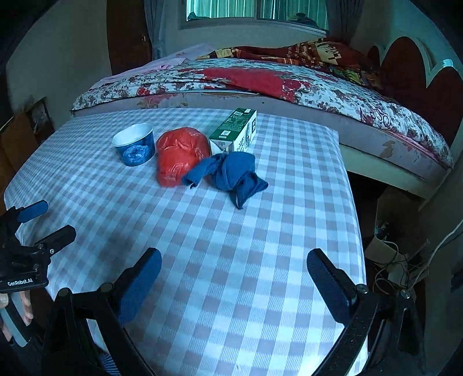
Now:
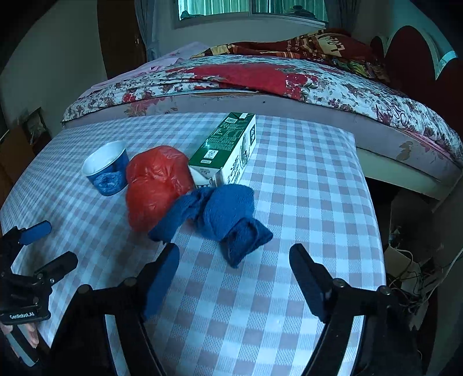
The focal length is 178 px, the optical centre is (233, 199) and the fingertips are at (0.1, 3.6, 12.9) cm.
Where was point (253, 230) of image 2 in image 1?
[254, 180]
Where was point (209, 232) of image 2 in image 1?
[225, 181]
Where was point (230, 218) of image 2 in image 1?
[239, 171]
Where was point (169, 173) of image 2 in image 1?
[192, 145]
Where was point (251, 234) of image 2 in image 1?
[253, 182]
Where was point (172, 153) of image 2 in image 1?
[195, 132]
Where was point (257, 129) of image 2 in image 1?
[257, 123]
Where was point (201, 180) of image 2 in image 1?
[217, 150]
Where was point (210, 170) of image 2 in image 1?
[225, 142]
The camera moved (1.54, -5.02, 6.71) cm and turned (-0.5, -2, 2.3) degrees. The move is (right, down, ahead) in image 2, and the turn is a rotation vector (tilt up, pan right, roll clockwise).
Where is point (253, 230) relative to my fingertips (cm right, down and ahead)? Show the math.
Same point in image 1: (254, 180)
Lens distortion: small
Without the rotation = (254, 180) rotated by (0.5, 2, -2.3) degrees = (260, 177)
Parallax in y = 177 - 230 = -53 px
Pixels from centre = 177 - 199 = -22 px
Depth = (focal length × move down - pixels from centre × move ahead) / parallax = (178 × (-5.02) - (-22) × 6.71) / (-53) = (-893.56 - (-147.62)) / (-53) = -745.94 / (-53) = 14.1 cm
Right of the camera = (x - centre x) × depth / focal length = (253 - 233) × 14.1 / 178 = 1.6 cm
Down from the camera = (y - centre y) × depth / focal length = (230 - 199) × 14.1 / 178 = 2.5 cm
From the fingertips = (right, down, depth) - fingertips = (1.6, 2.5, 14.1) - (0.1, 3.6, 12.9) = (1.5, -1.1, 1.2) cm
Is that point where the fingertips would close? maybe
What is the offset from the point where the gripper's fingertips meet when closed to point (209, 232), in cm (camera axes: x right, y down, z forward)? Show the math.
Same point in image 1: (225, 181)
Lens distortion: small
Without the rotation = (225, 181) rotated by (0.5, 2, -2.3) degrees = (230, 180)
Parallax in y = 180 - 232 = -52 px
Pixels from centre = 180 - 199 = -19 px
Depth = (focal length × move down - pixels from centre × move ahead) / parallax = (178 × (-5.02) - (-19) × 6.71) / (-52) = (-893.56 - (-127.49)) / (-52) = -766.07 / (-52) = 14.7 cm
Right of the camera = (x - centre x) × depth / focal length = (209 - 233) × 14.7 / 178 = -2.0 cm
Down from the camera = (y - centre y) × depth / focal length = (232 - 199) × 14.7 / 178 = 2.7 cm
From the fingertips = (right, down, depth) - fingertips = (-2.0, 2.7, 14.7) - (0.1, 3.6, 12.9) = (-2.1, -0.9, 1.8) cm
Is that point where the fingertips would close? no
